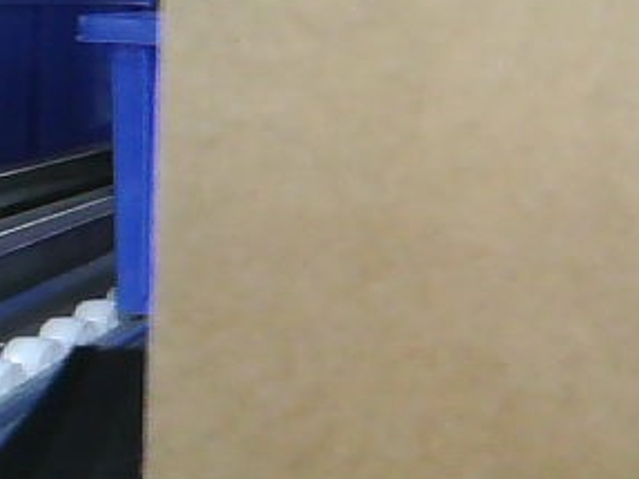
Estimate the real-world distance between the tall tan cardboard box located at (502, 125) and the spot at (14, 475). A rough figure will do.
0.05 m.
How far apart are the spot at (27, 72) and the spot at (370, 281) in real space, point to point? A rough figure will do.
0.95 m.
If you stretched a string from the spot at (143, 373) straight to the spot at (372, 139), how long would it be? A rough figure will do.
0.04 m.
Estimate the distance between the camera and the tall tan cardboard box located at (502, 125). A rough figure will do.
0.08 m.
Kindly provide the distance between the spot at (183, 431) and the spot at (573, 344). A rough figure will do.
0.03 m.
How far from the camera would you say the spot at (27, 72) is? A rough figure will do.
0.98 m.
